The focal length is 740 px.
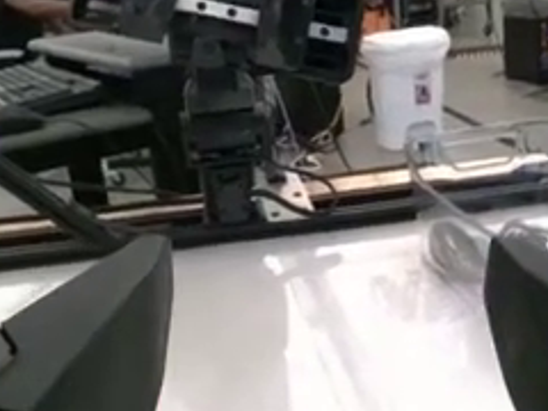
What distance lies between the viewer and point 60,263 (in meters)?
0.766

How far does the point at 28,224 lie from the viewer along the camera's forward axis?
2.824 feet

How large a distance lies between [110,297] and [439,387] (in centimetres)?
45.2

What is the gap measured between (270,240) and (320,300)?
14.8 cm

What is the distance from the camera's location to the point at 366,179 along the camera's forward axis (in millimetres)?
887

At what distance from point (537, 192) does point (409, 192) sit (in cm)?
13.5

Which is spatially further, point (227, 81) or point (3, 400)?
point (227, 81)

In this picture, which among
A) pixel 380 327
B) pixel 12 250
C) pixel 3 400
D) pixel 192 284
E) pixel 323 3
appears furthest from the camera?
pixel 12 250

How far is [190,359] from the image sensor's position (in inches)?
22.21

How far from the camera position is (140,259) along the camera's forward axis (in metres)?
0.095

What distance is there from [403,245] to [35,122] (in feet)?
2.038

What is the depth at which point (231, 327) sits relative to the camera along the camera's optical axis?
0.603 metres

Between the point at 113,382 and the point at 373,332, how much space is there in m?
0.516

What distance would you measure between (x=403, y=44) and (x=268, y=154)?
295.3cm

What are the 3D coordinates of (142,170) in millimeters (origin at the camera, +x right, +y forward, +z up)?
(-204, 1137, 56)

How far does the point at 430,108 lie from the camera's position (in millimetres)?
3699

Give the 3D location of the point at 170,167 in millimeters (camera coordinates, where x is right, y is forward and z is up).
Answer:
(-155, 1094, 57)

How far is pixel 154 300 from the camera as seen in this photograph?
0.092 meters

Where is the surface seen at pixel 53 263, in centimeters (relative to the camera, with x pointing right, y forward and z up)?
(-22.9, 76.6, -5.9)

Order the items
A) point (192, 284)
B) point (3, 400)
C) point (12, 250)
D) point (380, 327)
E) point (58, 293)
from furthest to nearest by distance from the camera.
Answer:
point (12, 250), point (192, 284), point (380, 327), point (58, 293), point (3, 400)

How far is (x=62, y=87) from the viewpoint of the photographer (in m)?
1.197

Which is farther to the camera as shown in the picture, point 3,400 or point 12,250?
point 12,250

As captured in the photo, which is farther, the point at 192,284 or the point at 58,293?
the point at 192,284
